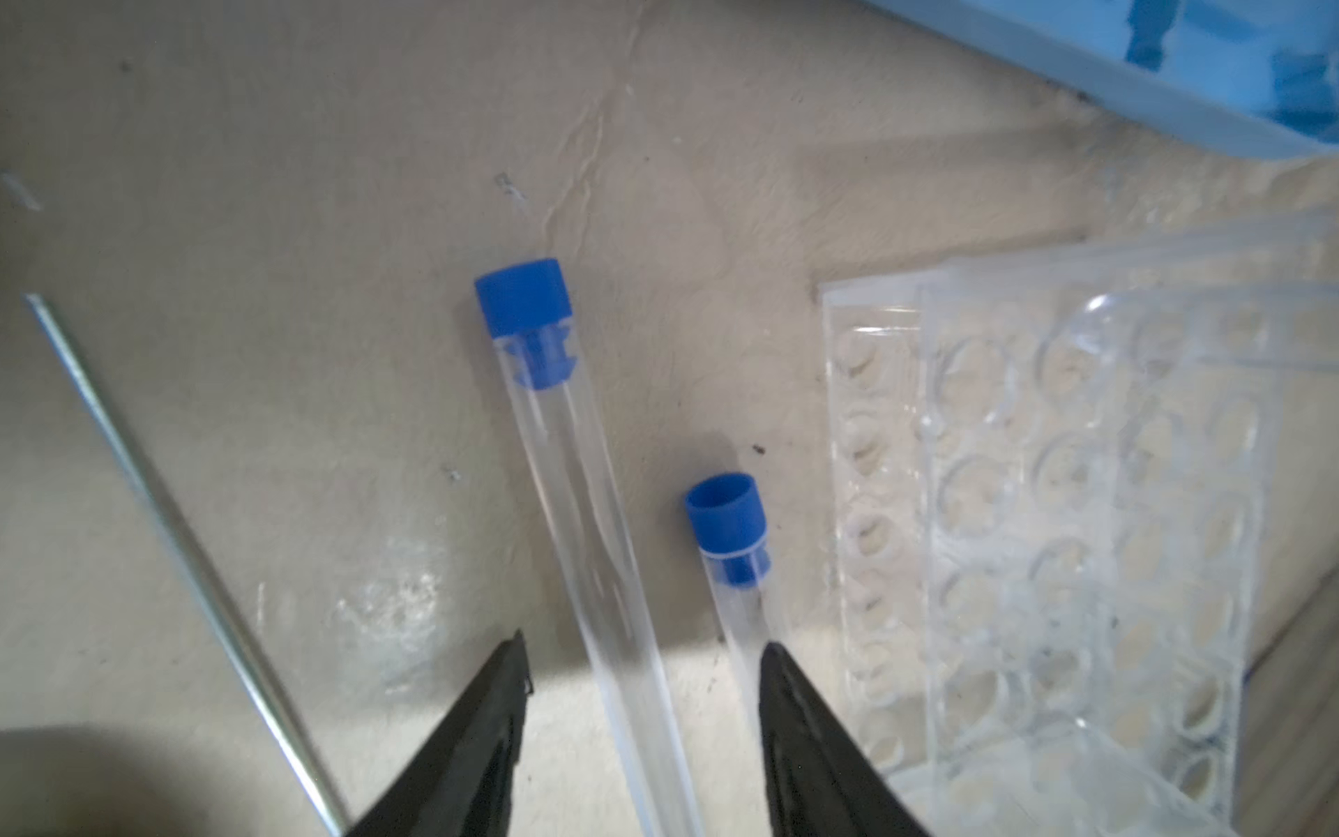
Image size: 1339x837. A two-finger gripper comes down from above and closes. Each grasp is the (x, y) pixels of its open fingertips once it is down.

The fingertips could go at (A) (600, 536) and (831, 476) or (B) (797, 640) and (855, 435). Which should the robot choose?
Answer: A

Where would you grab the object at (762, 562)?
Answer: [[642, 552], [802, 506]]

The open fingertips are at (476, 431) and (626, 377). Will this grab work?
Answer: No

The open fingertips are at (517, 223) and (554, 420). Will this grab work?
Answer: Yes

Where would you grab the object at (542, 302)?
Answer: [[430, 336], [627, 315]]

